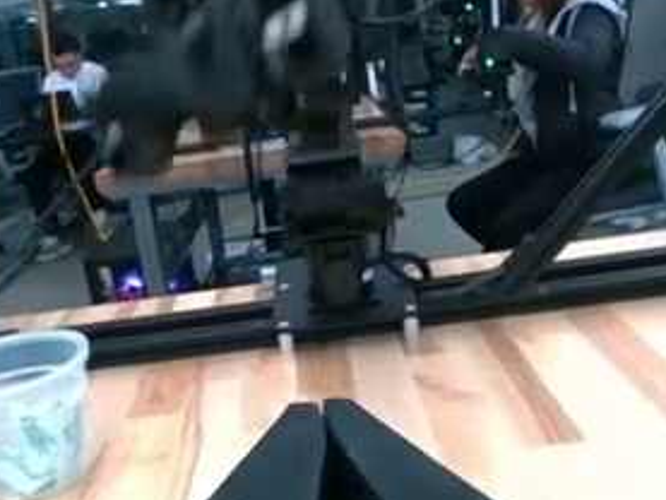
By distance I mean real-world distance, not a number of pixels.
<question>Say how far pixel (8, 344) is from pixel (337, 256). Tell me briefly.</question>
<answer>It comes to 0.286 meters.</answer>
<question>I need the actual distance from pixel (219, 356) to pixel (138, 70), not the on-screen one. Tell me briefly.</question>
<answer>0.329 meters</answer>
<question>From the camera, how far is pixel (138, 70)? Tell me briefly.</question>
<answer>Approximately 0.408 meters.</answer>
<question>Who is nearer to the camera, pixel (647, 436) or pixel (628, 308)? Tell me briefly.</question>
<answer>Pixel (647, 436) is closest.</answer>
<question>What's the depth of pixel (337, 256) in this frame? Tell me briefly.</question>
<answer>It's roughly 0.683 meters from the lens.</answer>
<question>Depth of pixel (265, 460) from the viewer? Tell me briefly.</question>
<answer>Around 0.082 meters.</answer>
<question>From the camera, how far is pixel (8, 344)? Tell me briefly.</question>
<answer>The depth is 0.526 meters.</answer>
